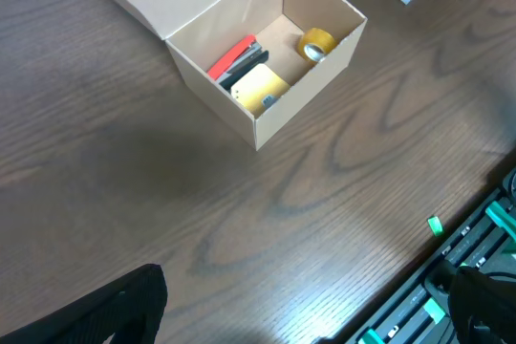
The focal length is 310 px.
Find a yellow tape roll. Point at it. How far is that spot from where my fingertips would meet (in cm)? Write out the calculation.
Where the fingertips would meet: pixel (302, 282), depth: about 9.5 cm
Yellow tape roll: pixel (316, 43), depth: about 41.2 cm
Ahead = object depth - fingertip depth = 41.2 - 9.5 = 31.7 cm
Right of the fingertips: about 1.6 cm
Down from the fingertips: about -20.5 cm
Straight-line distance = sqrt(ahead^2 + right^2 + down^2) = sqrt(31.7^2 + 1.6^2 + (-20.5)^2) = 37.8 cm
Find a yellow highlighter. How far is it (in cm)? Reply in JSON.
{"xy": [259, 89], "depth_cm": 42.3}
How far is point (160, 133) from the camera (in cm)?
40.5
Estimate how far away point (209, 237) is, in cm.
37.8
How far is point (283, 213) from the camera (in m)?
0.396
